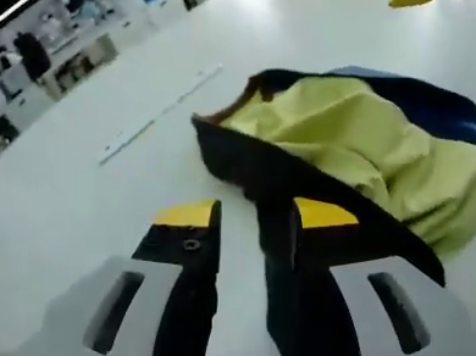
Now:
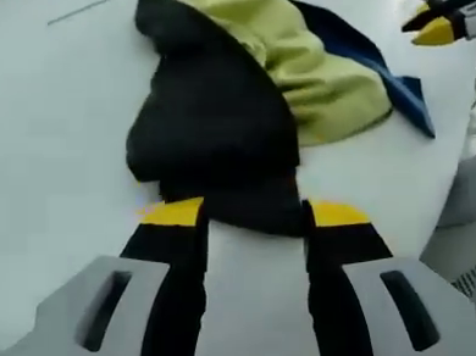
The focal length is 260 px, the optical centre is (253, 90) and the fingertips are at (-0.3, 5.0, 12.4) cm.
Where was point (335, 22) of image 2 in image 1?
[425, 92]
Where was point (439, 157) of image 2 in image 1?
out of view
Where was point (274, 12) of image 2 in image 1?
[367, 114]
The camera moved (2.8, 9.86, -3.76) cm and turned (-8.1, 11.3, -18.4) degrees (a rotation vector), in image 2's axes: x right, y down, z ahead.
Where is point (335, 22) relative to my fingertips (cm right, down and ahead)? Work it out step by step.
In image 1: (425, 92)
Lens distortion: too large to triangulate
Estimated depth ≈ 30.2 cm
Right of the camera ≈ 10.1 cm
Down from the camera ≈ -8.4 cm
Offset = (right, down, depth) - fingertips = (10.1, -8.4, 30.2) - (-0.3, 5.0, 12.4) = (10.4, -13.4, 17.8) cm
Would closing now pinch that exact spot? no
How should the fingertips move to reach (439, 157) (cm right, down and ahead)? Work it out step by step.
In image 1: out of view, so can't triangulate
Estimated depth ≈ 18.8 cm
Right of the camera ≈ 17.2 cm
Down from the camera ≈ 6.2 cm
Offset = (right, down, depth) - fingertips = (17.2, 6.2, 18.8) - (-0.3, 5.0, 12.4) = (17.5, 1.2, 6.4) cm
Would closing now pinch that exact spot? no
